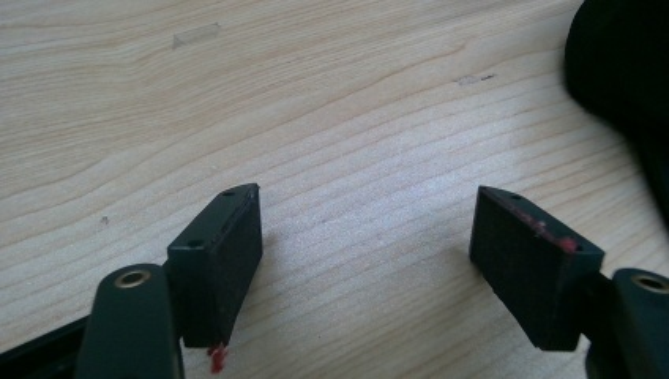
- i need the depth for the point at (559,138)
Round it. Write numbers in words.
- thirteen centimetres
- Any idea how far the point at (226,321) is from the point at (123,101)? Round it. Write numbers in words.
- eleven centimetres
- Is the distance from the camera to the point at (71,255) smaller than the distance from the camera to the point at (507,71)? True or false?
- true
- How much greater is the camera distance to the point at (630,117) than to the point at (226,321)? Round it. Write numbers in words.
- six centimetres
- I'd like the distance from the camera to the point at (123,101). Round it. Write numbers in words.
- thirteen centimetres
- Distance of the point at (636,56) from the lens? Round it. Write numbers in words.
- twelve centimetres
